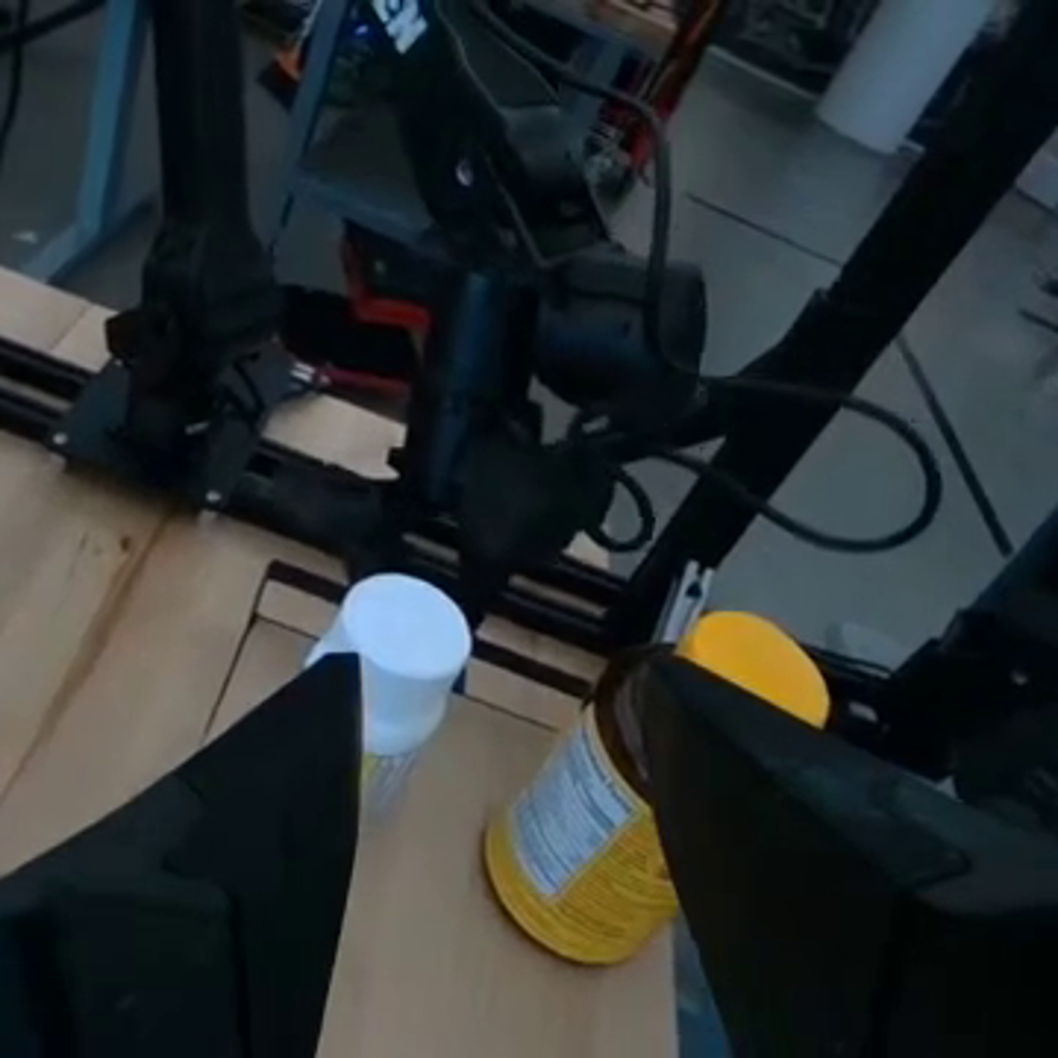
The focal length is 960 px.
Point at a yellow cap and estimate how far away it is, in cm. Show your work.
Location: (742, 648)
Edges: (694, 623), (827, 692)
Size in the image = √((827 - 694)² + (692 - 623)²) = 150 px
Real size ≈ 4.5 cm
Depth = focal length × real size / size in the image = 960 × 4.5 / 150 = 28.8 cm
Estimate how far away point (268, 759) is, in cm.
7.7
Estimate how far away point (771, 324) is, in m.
3.574
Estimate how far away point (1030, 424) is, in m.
3.879
